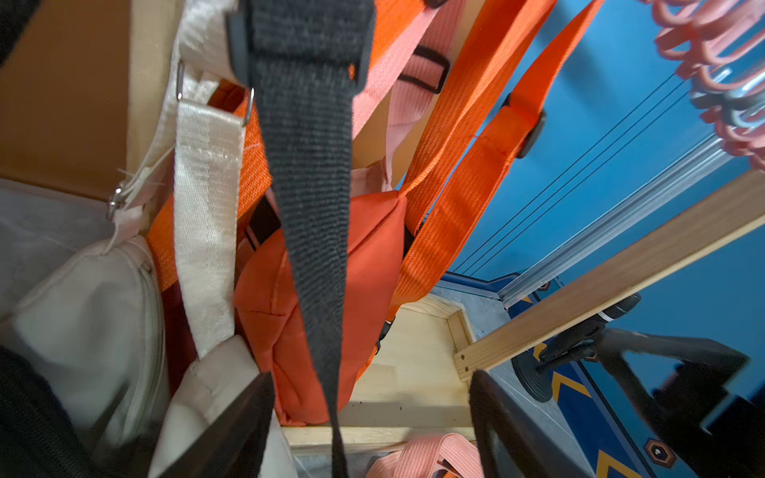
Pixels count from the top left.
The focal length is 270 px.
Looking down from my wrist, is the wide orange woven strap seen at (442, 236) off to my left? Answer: no
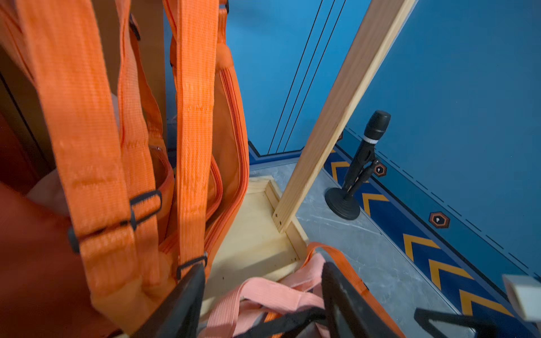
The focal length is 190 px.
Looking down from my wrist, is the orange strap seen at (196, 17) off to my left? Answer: yes
